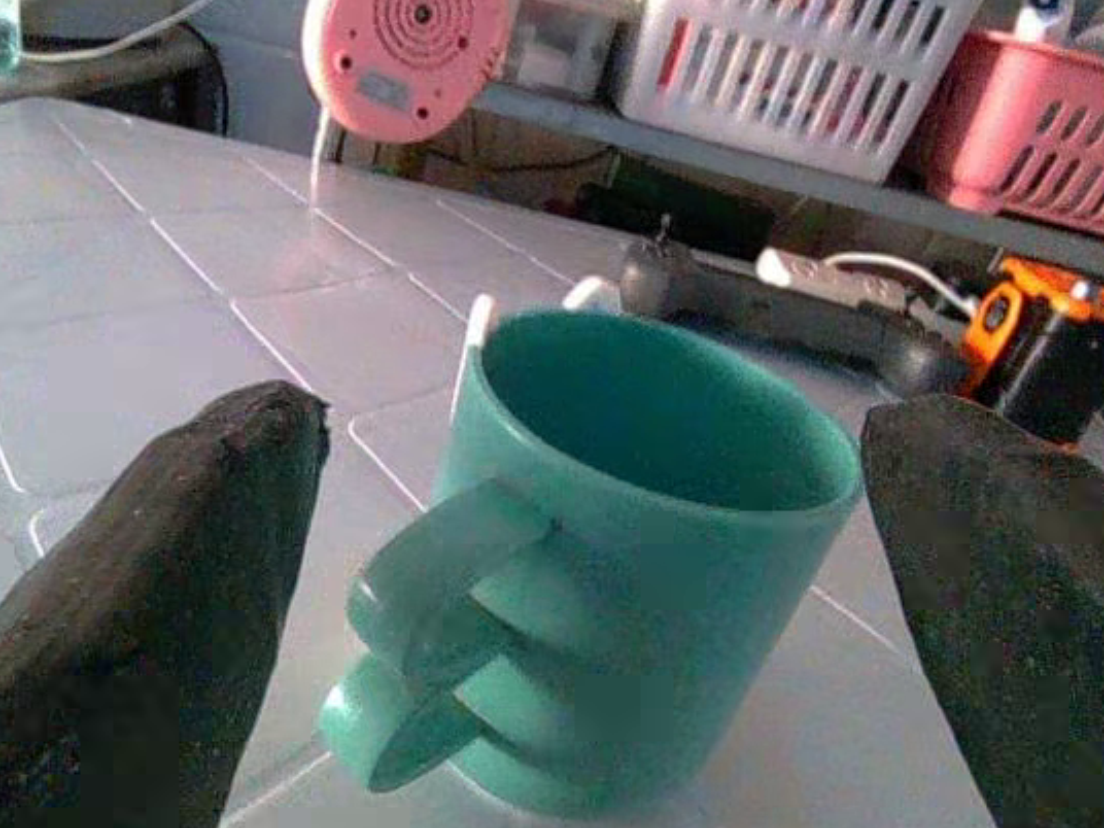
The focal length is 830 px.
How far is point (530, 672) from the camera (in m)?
0.162
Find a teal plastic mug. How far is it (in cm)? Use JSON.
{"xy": [643, 555], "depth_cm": 14.4}
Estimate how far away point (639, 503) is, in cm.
14.0
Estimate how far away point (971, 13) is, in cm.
57.4
